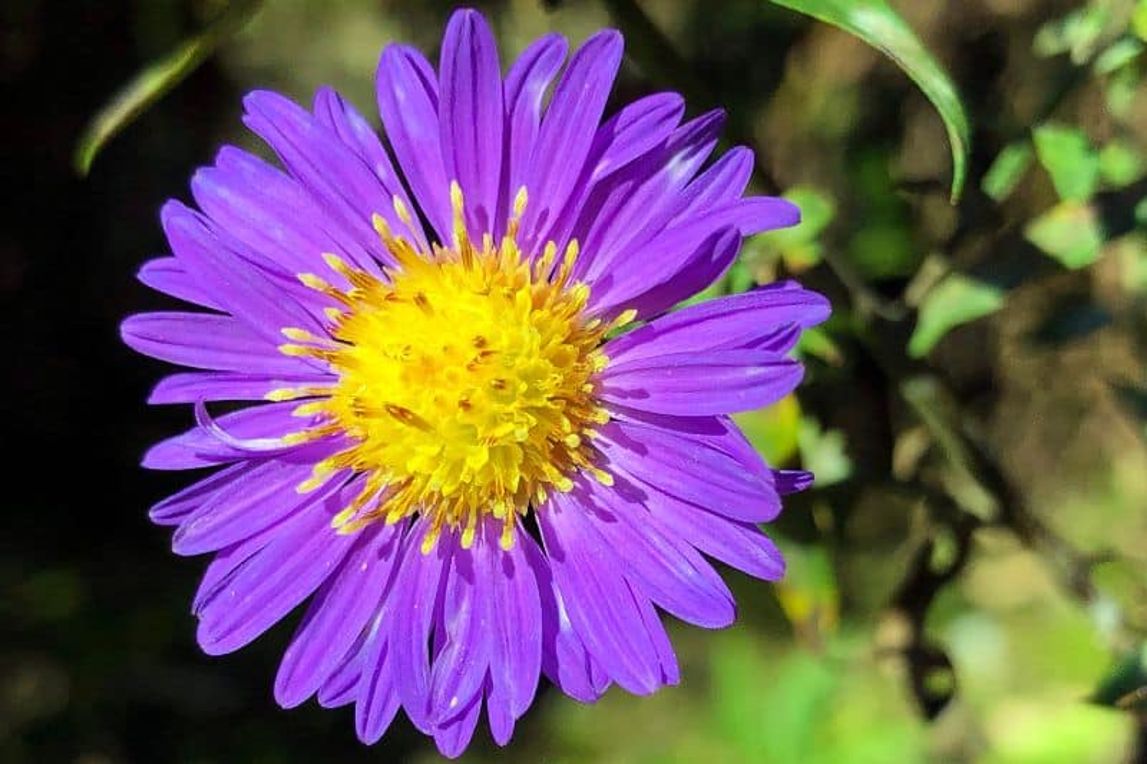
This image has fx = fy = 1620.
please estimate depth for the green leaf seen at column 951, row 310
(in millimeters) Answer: 115 mm.
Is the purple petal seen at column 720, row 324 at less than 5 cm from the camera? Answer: No.
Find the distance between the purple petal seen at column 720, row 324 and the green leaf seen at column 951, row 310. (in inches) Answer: 1 in.
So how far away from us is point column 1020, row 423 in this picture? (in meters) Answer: 0.17 m.
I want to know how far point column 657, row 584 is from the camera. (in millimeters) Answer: 102 mm.
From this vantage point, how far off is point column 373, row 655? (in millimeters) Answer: 108 mm.
